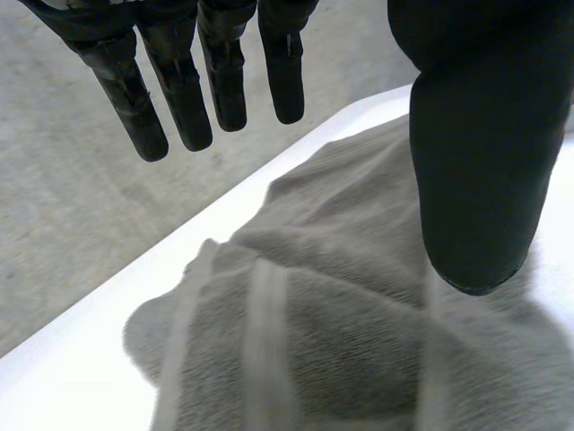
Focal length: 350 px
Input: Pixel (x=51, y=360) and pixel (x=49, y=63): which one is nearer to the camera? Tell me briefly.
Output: Pixel (x=51, y=360).
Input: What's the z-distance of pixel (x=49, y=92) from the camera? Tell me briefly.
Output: Looks like 59 centimeters.
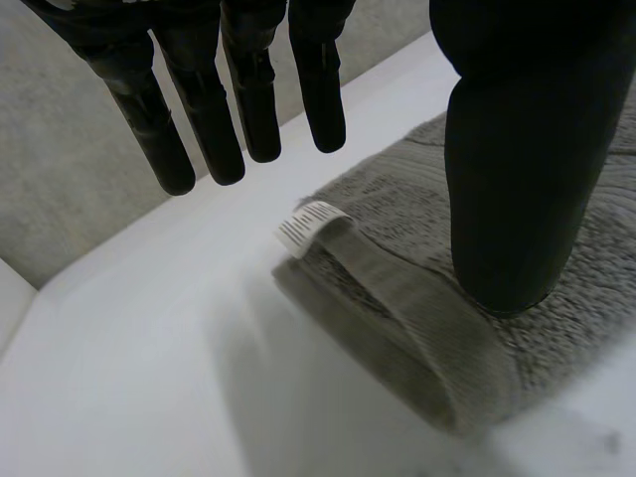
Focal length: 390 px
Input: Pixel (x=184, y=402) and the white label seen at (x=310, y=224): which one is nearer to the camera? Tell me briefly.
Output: Pixel (x=184, y=402).
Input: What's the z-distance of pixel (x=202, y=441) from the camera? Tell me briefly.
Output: Looks like 17 centimeters.
